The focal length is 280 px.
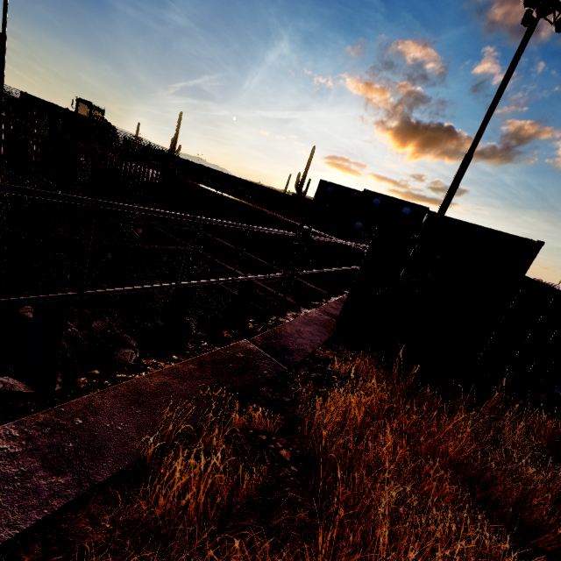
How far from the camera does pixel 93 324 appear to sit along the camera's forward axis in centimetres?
1366

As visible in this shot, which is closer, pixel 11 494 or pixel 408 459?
pixel 11 494

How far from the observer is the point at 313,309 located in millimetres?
4953

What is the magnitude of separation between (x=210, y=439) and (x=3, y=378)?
32.8ft

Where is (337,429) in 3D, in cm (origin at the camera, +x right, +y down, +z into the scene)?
(45, 117, 221)

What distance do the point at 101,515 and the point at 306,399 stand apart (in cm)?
175

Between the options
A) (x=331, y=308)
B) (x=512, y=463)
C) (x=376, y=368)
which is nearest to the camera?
(x=512, y=463)

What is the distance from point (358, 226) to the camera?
25.2 meters

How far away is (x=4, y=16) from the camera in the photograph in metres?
19.2

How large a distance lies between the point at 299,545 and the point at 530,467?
2.19 m

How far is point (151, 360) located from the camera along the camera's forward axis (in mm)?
2430

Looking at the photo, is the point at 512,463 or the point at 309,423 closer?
the point at 309,423

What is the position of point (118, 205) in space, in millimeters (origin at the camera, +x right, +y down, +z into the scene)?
(-836, -387, 1450)

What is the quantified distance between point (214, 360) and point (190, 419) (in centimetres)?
73

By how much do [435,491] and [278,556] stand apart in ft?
3.76

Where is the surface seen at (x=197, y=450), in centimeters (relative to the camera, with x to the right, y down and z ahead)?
(-52, 107, 177)

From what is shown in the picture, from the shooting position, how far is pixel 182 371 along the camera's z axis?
2.36 m

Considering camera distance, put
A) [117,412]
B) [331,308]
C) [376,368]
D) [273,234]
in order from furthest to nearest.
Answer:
[273,234], [331,308], [376,368], [117,412]

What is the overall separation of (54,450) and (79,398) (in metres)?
0.37

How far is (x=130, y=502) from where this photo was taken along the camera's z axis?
139cm

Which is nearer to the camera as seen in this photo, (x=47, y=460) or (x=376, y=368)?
(x=47, y=460)

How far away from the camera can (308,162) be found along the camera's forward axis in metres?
39.3

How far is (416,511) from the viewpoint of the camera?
5.41ft
